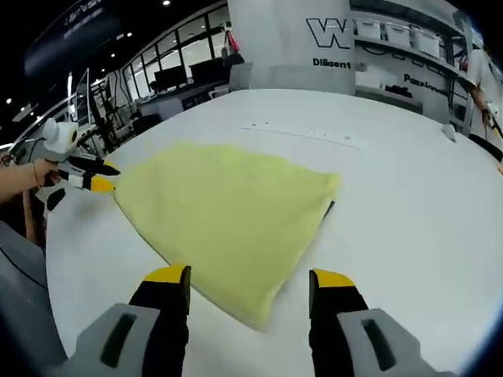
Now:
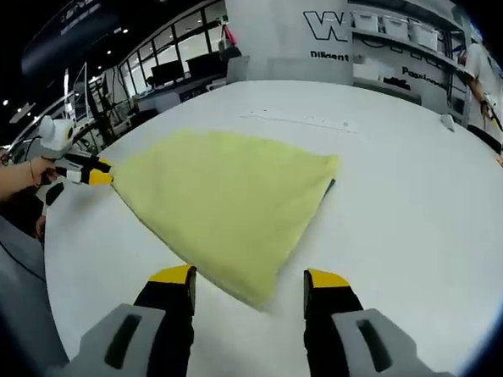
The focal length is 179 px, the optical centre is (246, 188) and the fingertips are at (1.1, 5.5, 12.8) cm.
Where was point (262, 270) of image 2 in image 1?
[262, 293]
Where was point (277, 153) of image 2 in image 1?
[278, 170]
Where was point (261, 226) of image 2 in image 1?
[260, 249]
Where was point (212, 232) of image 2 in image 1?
[210, 252]
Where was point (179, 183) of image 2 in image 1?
[179, 198]
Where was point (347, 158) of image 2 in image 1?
[348, 174]
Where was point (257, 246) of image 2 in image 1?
[256, 270]
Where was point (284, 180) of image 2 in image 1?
[284, 199]
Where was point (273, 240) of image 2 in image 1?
[273, 261]
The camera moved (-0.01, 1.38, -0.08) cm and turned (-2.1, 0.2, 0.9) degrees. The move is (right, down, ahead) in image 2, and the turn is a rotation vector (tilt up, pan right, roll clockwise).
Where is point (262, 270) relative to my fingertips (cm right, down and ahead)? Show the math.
In image 1: (262, 293)
Lens distortion: too large to triangulate
Depth by eye ≈ 13.1 cm
Right of the camera ≈ 1.3 cm
Down from the camera ≈ 6.4 cm
From the fingertips = (right, down, depth) − fingertips = (1.3, 6.4, 13.1) − (1.1, 5.5, 12.8) = (0.2, 0.9, 0.3) cm
Would the fingertips close on that exact spot? yes
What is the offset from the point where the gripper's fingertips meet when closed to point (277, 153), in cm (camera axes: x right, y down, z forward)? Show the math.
In image 1: (278, 170)
Lens distortion: small
With the camera's turn undone = (278, 170) rotated by (2.1, -0.2, -0.9) degrees = (277, 163)
Parallax in y = 163 − 153 = 10 px
Pixels from centre = 163 − 188 = -25 px
Depth = (focal length × move down − pixels from centre × move ahead) ÷ parallax = (179 × 1.38 − (-25) × (-0.08)) ÷ 10 = (247.02 − 2) ÷ 10 = 245.02 ÷ 10 = 24.5 cm
Right of the camera ≈ 4.4 cm
Down from the camera ≈ -4.9 cm
From the fingertips = (right, down, depth) − fingertips = (4.4, -4.9, 24.5) − (1.1, 5.5, 12.8) = (3.3, -10.4, 11.7) cm
Would the fingertips close on that exact spot? no
